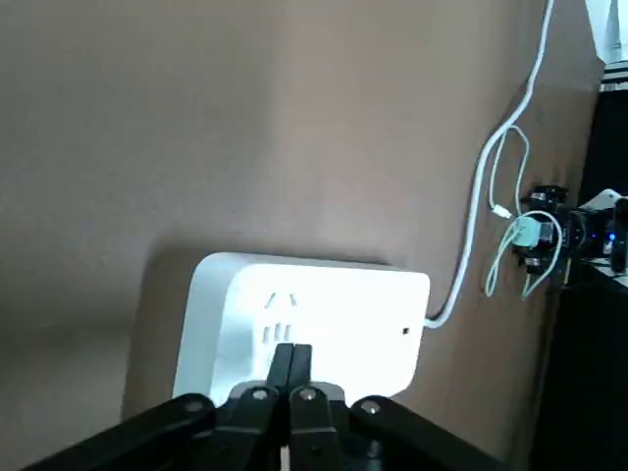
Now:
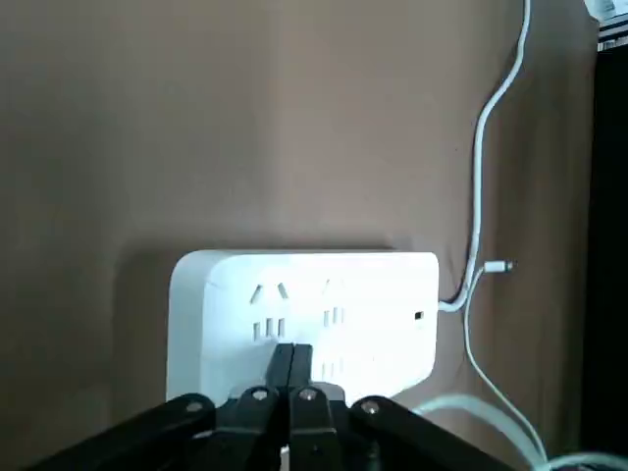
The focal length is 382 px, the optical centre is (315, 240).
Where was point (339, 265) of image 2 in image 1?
[343, 279]
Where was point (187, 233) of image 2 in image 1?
[212, 235]
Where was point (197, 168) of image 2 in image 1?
[228, 175]
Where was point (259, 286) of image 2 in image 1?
[274, 293]
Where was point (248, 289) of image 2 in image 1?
[264, 296]
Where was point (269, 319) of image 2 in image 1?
[278, 324]
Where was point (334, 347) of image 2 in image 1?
[329, 354]
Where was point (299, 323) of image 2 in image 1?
[304, 329]
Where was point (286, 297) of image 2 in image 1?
[294, 305]
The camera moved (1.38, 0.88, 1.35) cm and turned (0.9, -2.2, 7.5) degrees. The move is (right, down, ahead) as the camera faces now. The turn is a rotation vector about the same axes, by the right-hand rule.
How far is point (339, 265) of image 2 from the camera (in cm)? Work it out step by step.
Same point in image 1: (343, 279)
Lens distortion: small
Without the rotation = (343, 279) rotated by (-0.9, 2.2, -7.5) degrees = (363, 280)
Parallax in x = 363 − 339 = 24 px
Pixels from centre = 363 − 315 = 48 px
Depth = (focal length × move right − pixels from centre × move ahead) ÷ parallax = (382 × 1.38 − 48 × 1.35) ÷ 24 = (527.16 − 64.8) ÷ 24 = 462.36 ÷ 24 = 19.3 cm
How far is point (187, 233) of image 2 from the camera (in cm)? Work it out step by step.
Same point in image 1: (212, 235)
Lens distortion: small
Without the rotation = (212, 235) rotated by (-0.9, 2.2, -7.5) degrees = (228, 253)
Parallax in x = 228 − 187 = 41 px
Pixels from centre = 228 − 315 = -87 px
Depth = (focal length × move right − pixels from centre × move ahead) ÷ parallax = (382 × 1.38 − (-87) × 1.35) ÷ 41 = (527.16 − (-117.45)) ÷ 41 = 644.61 ÷ 41 = 15.7 cm
